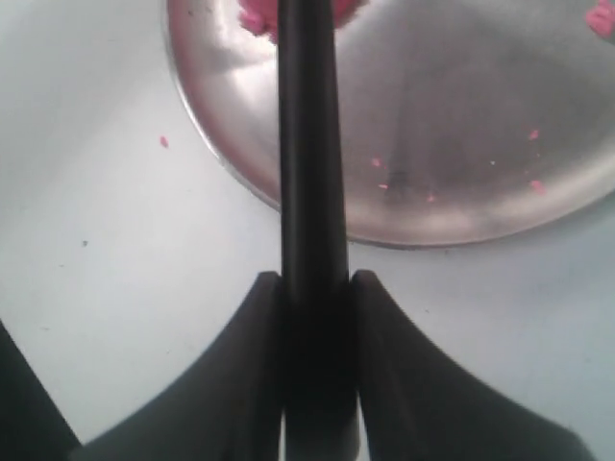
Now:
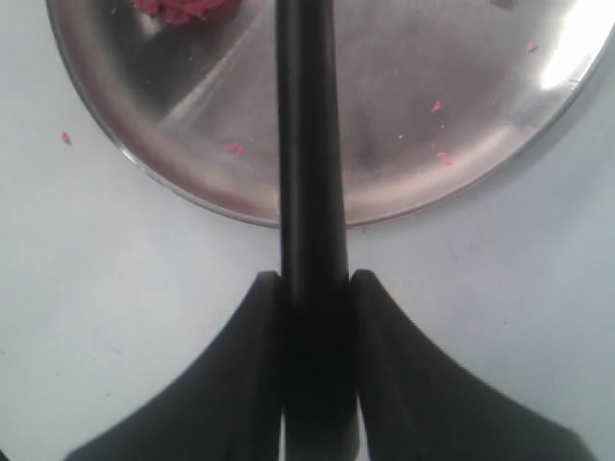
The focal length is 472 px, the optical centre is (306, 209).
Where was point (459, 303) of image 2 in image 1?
[540, 337]
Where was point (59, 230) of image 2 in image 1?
[149, 222]
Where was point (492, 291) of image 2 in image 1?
[576, 330]
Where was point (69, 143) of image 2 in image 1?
[167, 146]
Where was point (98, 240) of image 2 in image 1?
[184, 236]
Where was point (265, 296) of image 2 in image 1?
on the gripper
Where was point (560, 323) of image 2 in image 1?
out of view
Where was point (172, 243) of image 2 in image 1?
[253, 245]
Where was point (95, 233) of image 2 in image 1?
[182, 229]
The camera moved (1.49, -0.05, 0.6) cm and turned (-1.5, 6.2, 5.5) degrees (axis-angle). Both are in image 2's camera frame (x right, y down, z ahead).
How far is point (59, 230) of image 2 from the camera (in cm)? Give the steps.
In image 1: (149, 222)
Lens distortion: small
With the camera's turn undone = (149, 222) rotated by (1.5, -6.2, -5.5) degrees = (92, 228)
Disparity in x = 92 - 59 = 33 px
Pixels from centre = 92 - 306 = -214 px
Depth = (focal length * move right - pixels from centre * move ahead) / disparity = (472 * 1.49 - (-214) * 0.6) / 33 = (703.28 - (-128.4)) / 33 = 831.68 / 33 = 25.2 cm
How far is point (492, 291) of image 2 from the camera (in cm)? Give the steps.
In image 1: (576, 330)
Lens distortion: small
With the camera's turn undone = (576, 330) rotated by (1.5, -6.2, -5.5) degrees = (520, 288)
Disparity in x = 520 - 492 = 28 px
Pixels from centre = 520 - 306 = 214 px
Depth = (focal length * move right - pixels from centre * move ahead) / disparity = (472 * 1.49 - 214 * 0.6) / 28 = (703.28 - 128.4) / 28 = 574.88 / 28 = 20.5 cm
